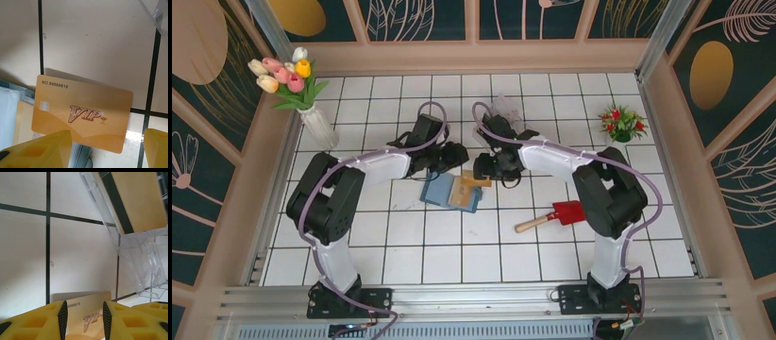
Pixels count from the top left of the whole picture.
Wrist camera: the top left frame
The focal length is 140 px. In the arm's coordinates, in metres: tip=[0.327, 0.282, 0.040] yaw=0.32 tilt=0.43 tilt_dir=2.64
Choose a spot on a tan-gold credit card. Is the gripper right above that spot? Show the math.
Tan-gold credit card: pixel (83, 112)
Spot straight below the gripper: (115, 123)
Offset right in the image ~ -0.028 m
Offset up in the image ~ 0.008 m
Image right, in the arm's axes = (cos(yaw), sin(yaw)) = (cos(0.32), sin(0.32)) = (0.949, 0.315)
Image up, in the arm's axes = (-sin(yaw), cos(yaw)) = (-0.315, 0.949)
Move = offset right * image right + offset up * image up = -0.028 * (0.949, 0.315) + 0.008 * (-0.315, 0.949) = (-0.029, -0.001) m
Target = tip + move = (0.327, 0.282) + (-0.029, -0.001) = (0.298, 0.281) m
Length of the move = sqrt((-0.029)**2 + (-0.001)**2) = 0.029 m
Lined up (within 0.02 m)? 0.029 >= 0.02, so no
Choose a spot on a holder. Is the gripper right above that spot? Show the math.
Holder: pixel (6, 115)
Spot straight below the gripper: (115, 123)
Offset right in the image ~ -0.113 m
Offset up in the image ~ -0.001 m
Image right, in the arm's axes = (cos(yaw), sin(yaw)) = (cos(0.32), sin(0.32)) = (0.949, 0.315)
Image up, in the arm's axes = (-sin(yaw), cos(yaw)) = (-0.315, 0.949)
Move = offset right * image right + offset up * image up = -0.113 * (0.949, 0.315) + (-0.001) * (-0.315, 0.949) = (-0.107, -0.037) m
Target = tip + move = (0.327, 0.282) + (-0.107, -0.037) = (0.220, 0.245) m
Length of the move = sqrt((-0.107)**2 + (-0.037)**2) = 0.113 m
Lined up (within 0.02 m)? 0.113 >= 0.02, so no
